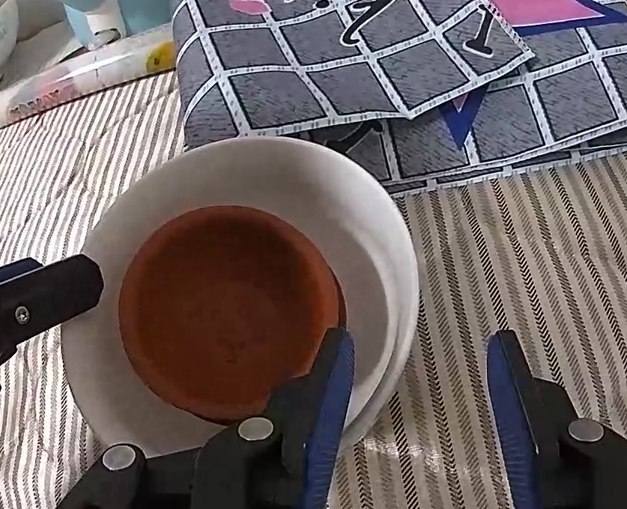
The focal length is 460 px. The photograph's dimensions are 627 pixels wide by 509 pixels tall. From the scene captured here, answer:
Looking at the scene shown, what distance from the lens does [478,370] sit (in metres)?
0.166

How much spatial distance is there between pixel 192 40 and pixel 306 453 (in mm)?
210

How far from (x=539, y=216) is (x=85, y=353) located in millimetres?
197

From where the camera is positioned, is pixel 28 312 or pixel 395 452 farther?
pixel 395 452

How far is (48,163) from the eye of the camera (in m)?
0.287

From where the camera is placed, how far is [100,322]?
149 millimetres

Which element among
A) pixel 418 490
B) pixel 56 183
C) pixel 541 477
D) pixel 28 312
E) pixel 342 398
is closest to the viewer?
pixel 541 477

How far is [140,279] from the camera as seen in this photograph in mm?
144

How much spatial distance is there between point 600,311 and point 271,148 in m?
0.149

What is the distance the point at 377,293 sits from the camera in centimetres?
13.7

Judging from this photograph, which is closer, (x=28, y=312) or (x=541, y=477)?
(x=541, y=477)

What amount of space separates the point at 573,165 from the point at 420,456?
16.1 centimetres

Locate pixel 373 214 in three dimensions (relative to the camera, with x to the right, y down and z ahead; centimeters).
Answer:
(1.9, -1.3, 14.7)

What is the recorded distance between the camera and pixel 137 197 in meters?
0.164

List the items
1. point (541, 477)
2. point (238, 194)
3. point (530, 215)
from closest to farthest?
point (541, 477)
point (238, 194)
point (530, 215)

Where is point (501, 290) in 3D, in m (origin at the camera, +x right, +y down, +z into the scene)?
(0.078, 0.016, 0.180)

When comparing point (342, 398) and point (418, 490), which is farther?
point (418, 490)

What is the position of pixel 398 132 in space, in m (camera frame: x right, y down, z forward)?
(0.041, -0.060, 0.218)

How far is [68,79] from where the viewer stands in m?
0.297

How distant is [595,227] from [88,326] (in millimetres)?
216

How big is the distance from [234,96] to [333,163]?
0.205 ft

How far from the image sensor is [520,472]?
0.211 ft

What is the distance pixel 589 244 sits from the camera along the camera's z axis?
0.182 metres
